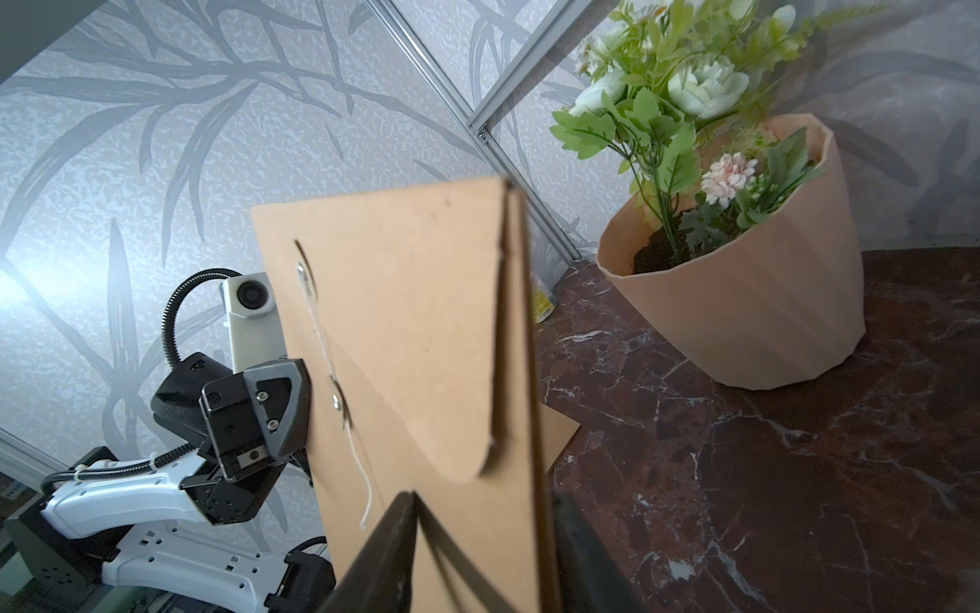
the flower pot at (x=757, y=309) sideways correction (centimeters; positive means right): +22
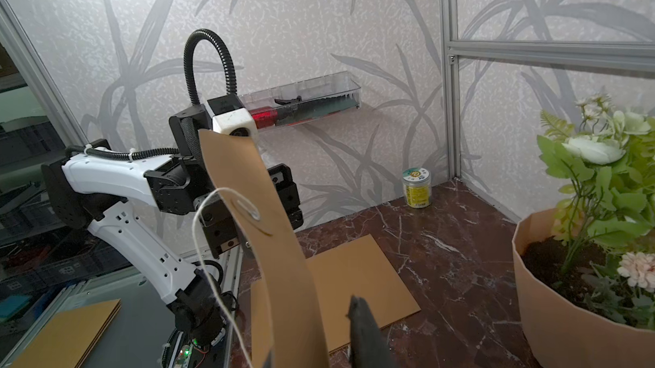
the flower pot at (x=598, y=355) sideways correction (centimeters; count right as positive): +32
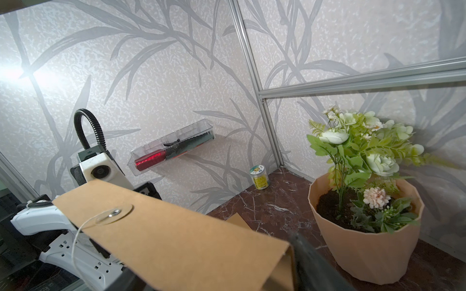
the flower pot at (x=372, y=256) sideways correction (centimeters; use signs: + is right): +28
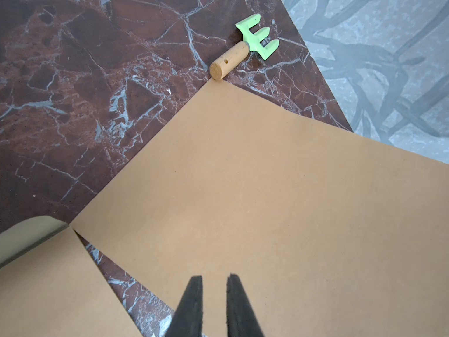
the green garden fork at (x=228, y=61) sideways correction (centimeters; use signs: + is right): +2
